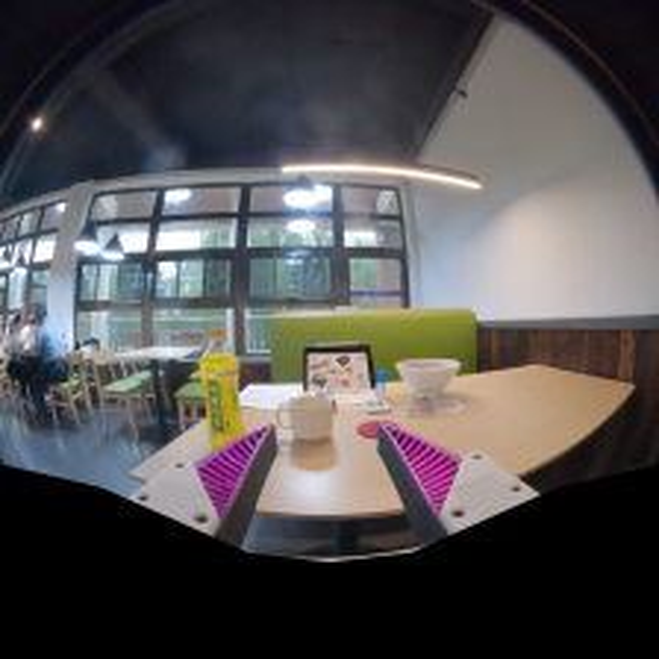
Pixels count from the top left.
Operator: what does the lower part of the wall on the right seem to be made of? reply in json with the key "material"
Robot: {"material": "wood"}
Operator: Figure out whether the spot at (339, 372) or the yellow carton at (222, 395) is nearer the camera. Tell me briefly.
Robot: The closer one is the yellow carton.
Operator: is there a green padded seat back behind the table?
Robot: yes, there is
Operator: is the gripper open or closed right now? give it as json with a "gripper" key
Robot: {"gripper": "open"}
